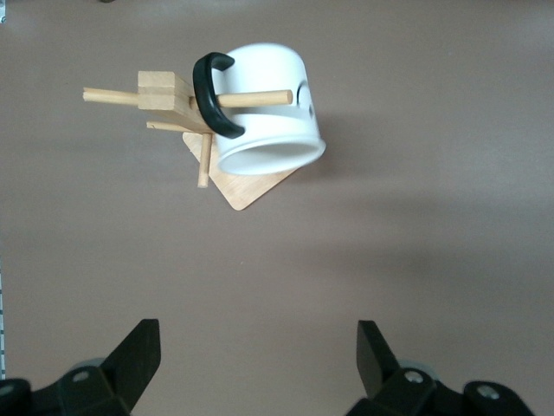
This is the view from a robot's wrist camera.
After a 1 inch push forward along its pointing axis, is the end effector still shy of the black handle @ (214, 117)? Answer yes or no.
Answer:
yes
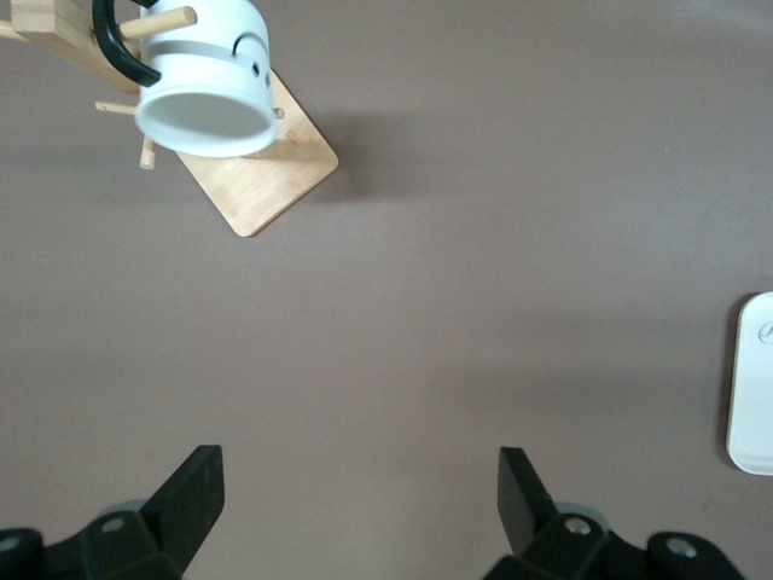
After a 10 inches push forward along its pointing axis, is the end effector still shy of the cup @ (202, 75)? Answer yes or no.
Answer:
no
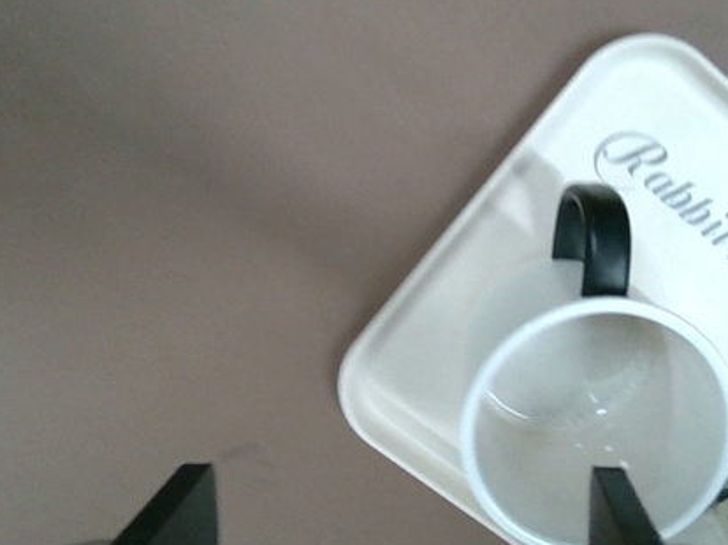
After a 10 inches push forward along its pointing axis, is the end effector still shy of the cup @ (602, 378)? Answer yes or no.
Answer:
no
